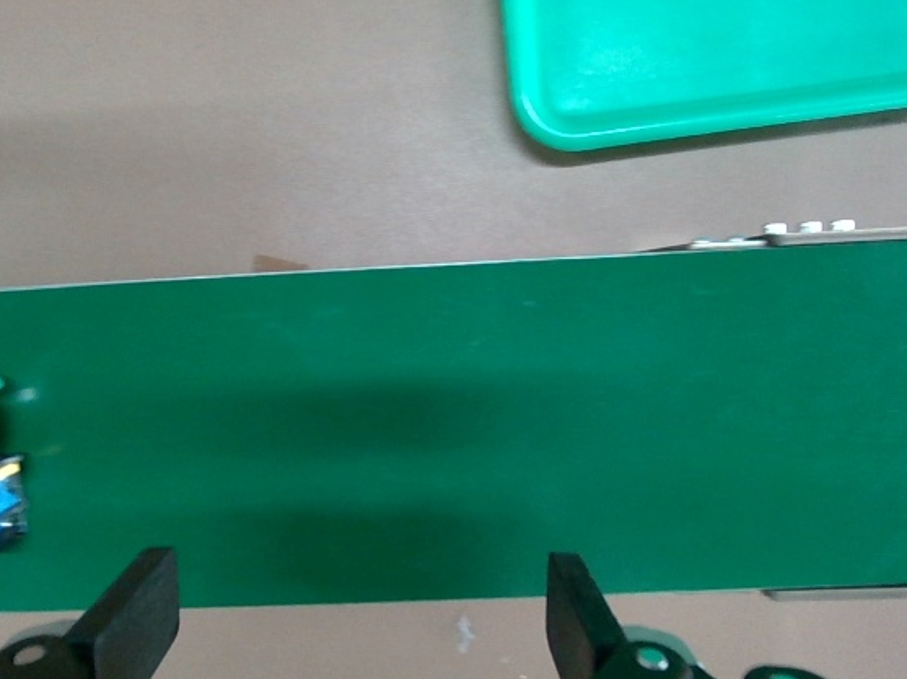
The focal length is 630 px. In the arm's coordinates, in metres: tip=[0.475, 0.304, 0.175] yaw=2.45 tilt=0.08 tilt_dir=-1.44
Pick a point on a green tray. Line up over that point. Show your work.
Green tray: pixel (639, 43)
Where the gripper would land: (396, 461)
Error right in the image ≈ 0.121 m
Error up in the image ≈ 0.199 m
Image right, in the arm's axes = (cos(yaw), sin(yaw)) = (cos(2.45), sin(2.45)) = (-0.770, 0.638)
Image up, in the arm's axes = (-sin(yaw), cos(yaw)) = (-0.638, -0.770)
Move = error right × image right + error up × image up = 0.121 × (-0.770, 0.638) + 0.199 × (-0.638, -0.770) = (-0.220, -0.076) m
Goal = tip + move = (0.475, 0.304) + (-0.220, -0.076) = (0.255, 0.228) m
Length of the move = √((-0.220)² + (-0.076)²) = 0.233 m
Already lined up (within 0.02 m)? 0.233 ≥ 0.02, so no
